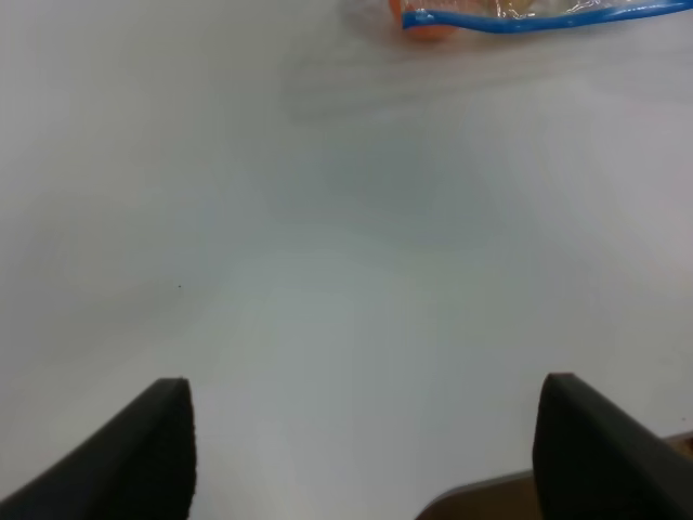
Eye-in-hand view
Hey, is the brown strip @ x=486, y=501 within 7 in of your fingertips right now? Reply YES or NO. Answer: NO
